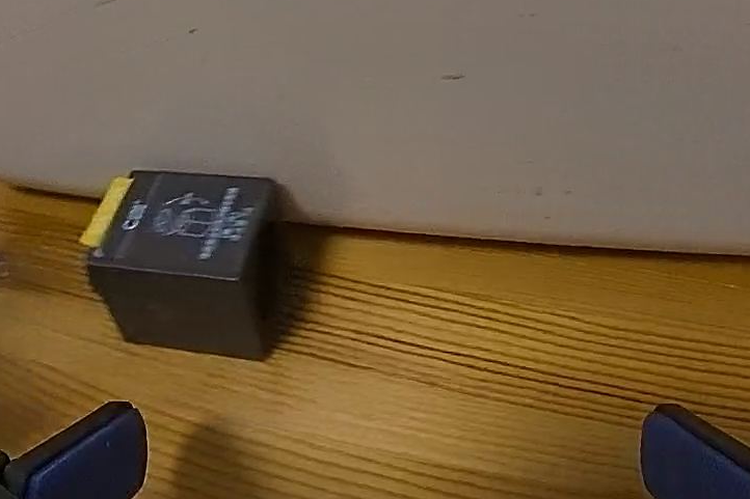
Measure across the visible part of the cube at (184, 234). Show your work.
Physical span ≈ 4.2 cm
Opposite edges: (178, 349), (188, 173)
Span in the image = √((188 − 178)² + (349 − 173)²) = 176 px
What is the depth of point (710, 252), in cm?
18.7
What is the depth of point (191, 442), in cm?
16.6
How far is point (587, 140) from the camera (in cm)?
16.0
